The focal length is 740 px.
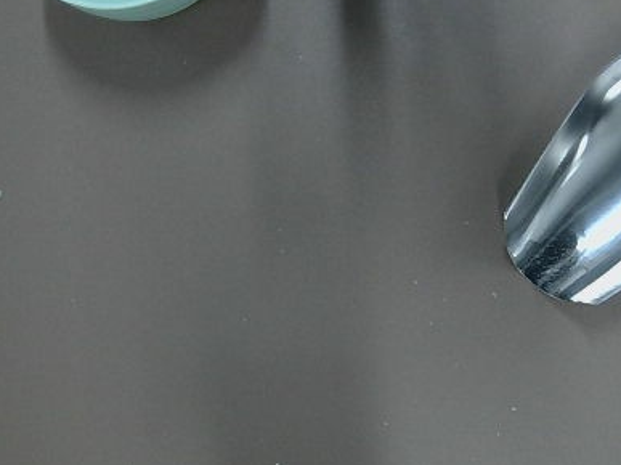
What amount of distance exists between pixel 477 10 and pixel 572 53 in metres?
0.059

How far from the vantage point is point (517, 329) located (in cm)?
39.4

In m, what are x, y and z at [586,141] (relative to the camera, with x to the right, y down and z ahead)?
(0.143, -0.047, 0.376)

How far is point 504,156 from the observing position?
1.344 ft

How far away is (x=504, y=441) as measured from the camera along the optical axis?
15.21 inches

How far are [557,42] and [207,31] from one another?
20.2cm

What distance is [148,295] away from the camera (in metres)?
0.434

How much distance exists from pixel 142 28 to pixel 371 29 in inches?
5.37

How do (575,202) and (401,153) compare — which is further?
(401,153)

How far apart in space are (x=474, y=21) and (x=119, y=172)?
0.729 feet

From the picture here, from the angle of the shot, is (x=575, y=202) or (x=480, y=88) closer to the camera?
(x=575, y=202)

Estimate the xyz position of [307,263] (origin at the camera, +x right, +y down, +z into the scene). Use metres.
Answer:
(-0.002, 0.018, 0.420)

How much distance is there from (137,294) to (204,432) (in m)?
0.088

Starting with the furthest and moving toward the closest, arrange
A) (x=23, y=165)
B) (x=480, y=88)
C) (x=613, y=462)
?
(x=23, y=165), (x=480, y=88), (x=613, y=462)

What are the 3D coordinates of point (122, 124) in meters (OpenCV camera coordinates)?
(-0.109, -0.063, 0.452)

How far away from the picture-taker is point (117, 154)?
1.474 ft

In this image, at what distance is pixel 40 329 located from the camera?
442mm

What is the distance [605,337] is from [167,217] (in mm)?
255

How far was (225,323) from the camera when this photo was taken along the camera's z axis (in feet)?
1.389

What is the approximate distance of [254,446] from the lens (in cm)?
41.0

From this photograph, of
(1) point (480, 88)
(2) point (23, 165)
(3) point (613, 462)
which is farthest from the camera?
(2) point (23, 165)

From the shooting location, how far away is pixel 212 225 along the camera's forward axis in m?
0.433
